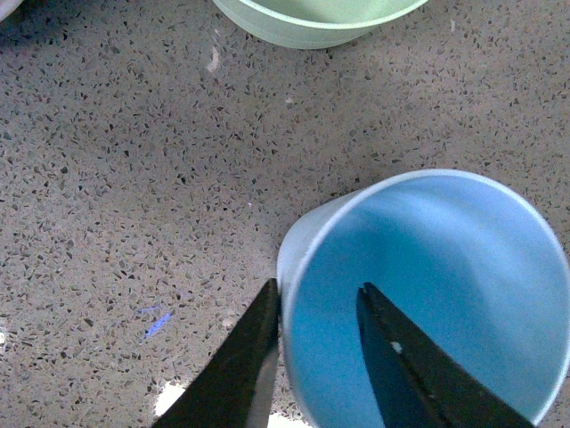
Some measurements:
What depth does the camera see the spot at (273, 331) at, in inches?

3.2

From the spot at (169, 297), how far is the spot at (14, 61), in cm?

11.5

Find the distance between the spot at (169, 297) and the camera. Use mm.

156

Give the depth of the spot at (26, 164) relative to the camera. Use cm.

14.5

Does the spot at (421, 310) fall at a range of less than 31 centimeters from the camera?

Yes

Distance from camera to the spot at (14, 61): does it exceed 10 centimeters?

Yes

